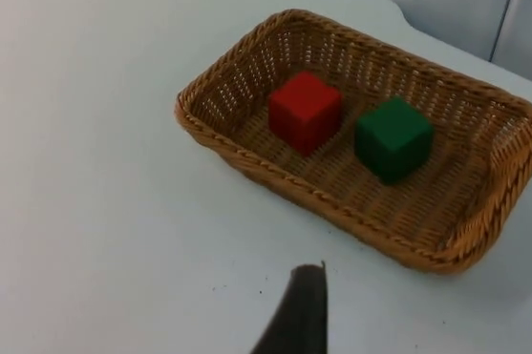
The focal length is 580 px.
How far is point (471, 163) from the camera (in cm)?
53.8
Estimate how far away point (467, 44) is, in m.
0.686
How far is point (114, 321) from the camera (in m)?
0.461
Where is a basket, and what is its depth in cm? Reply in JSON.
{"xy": [478, 248], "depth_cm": 42.5}
